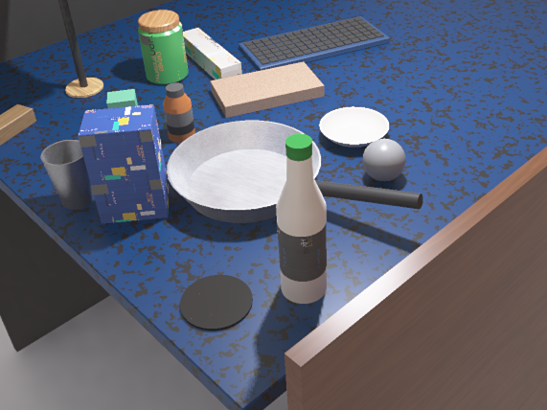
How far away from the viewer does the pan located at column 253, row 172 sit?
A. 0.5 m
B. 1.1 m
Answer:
B. 1.1 m
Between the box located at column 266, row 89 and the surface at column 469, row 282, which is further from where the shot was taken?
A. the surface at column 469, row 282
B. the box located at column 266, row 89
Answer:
B. the box located at column 266, row 89
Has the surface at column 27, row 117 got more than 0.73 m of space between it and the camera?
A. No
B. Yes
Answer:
B. Yes
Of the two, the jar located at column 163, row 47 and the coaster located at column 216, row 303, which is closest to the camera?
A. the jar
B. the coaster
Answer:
B. the coaster
